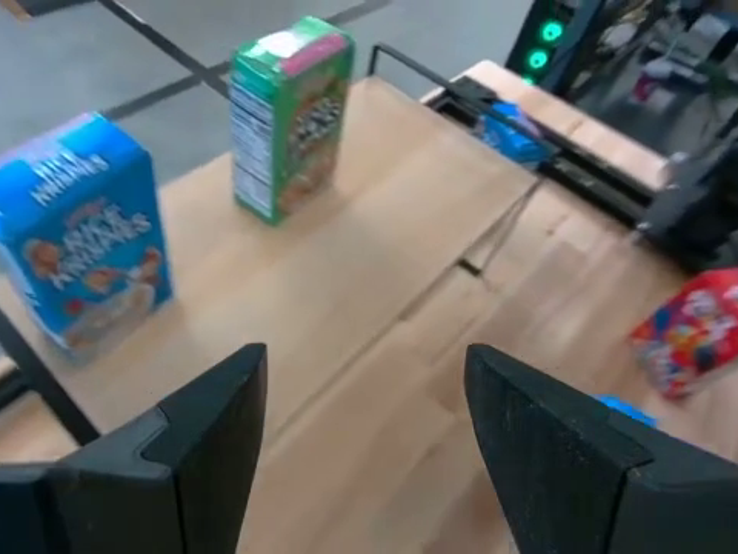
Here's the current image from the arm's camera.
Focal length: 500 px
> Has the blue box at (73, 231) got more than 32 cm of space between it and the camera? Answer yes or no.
No.
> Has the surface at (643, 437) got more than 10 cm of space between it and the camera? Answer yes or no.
No.
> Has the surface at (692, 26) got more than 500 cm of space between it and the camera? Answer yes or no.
No.
